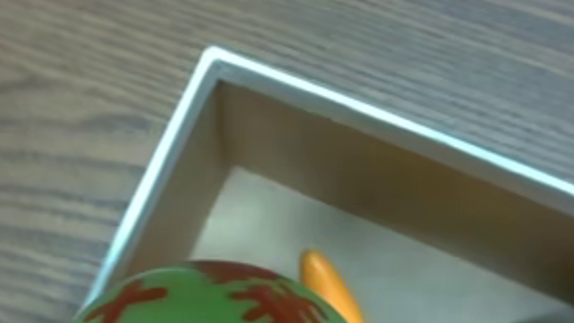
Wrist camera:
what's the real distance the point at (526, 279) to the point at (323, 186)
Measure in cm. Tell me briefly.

From the point at (526, 279) to the point at (323, 186) it is 8 centimetres.

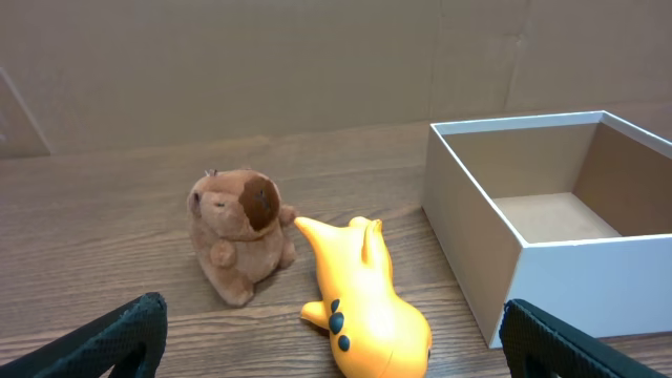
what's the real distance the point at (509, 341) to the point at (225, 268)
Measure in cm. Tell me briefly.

From the point at (509, 341) to the point at (225, 268) it is 23 centimetres.

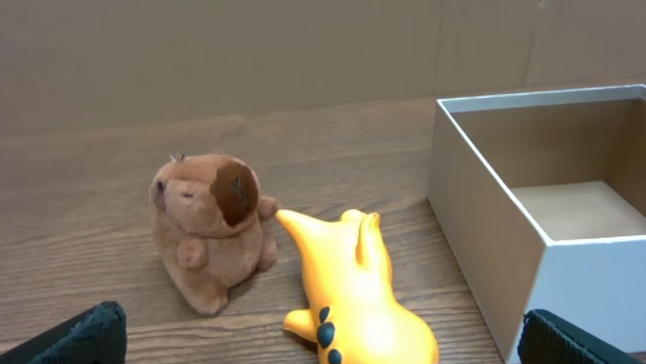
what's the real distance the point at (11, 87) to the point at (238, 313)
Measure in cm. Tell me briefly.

From the point at (11, 87) to the point at (238, 313) it is 50 centimetres.

